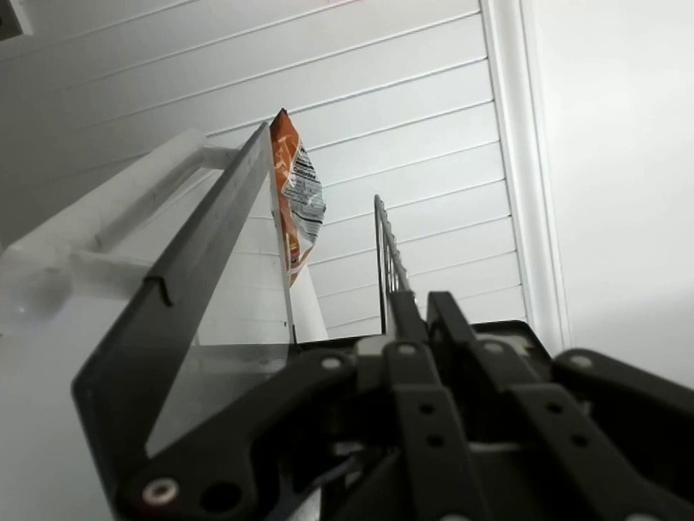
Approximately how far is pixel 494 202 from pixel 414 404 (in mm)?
1100

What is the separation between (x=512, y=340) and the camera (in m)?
0.414

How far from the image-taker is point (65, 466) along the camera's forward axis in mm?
162

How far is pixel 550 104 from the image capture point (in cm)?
106.3

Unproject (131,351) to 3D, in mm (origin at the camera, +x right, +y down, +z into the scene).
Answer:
(-44, 18, 106)

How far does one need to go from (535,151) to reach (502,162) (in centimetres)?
6.8

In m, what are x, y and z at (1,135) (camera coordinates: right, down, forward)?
(-0.728, -0.262, 1.086)

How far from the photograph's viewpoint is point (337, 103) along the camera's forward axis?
1089 mm

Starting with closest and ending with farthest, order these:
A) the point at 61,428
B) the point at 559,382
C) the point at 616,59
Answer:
1. the point at 559,382
2. the point at 61,428
3. the point at 616,59

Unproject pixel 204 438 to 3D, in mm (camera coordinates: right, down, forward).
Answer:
(-26, 32, 95)

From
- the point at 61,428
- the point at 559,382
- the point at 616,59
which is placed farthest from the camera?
the point at 616,59

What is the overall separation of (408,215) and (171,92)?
0.557 m

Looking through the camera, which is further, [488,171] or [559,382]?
[488,171]

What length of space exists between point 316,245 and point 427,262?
0.252m

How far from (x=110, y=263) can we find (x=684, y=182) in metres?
1.235

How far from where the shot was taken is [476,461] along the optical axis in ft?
0.307

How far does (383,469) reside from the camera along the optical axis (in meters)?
0.091

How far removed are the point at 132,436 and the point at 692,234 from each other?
1.294 metres

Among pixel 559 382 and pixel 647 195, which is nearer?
pixel 559 382

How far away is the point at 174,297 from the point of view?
0.432ft

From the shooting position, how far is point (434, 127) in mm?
1105

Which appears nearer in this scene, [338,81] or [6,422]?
[6,422]

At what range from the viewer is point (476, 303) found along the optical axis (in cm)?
122.7
